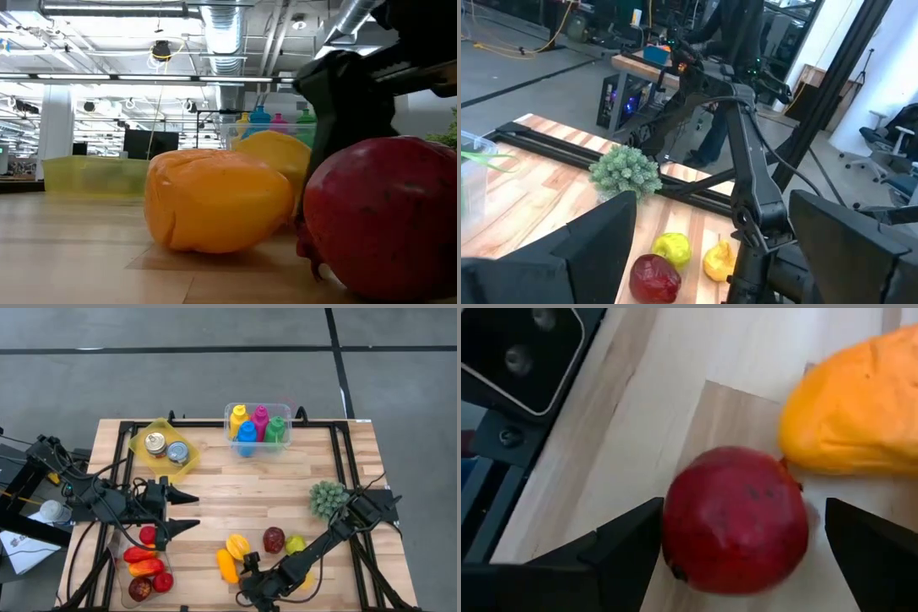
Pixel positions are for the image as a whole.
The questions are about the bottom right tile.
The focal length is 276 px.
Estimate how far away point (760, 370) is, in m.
0.126
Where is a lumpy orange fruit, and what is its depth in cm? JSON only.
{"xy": [888, 401], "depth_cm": 8.3}
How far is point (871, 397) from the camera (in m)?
0.084
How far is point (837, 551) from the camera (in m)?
0.095
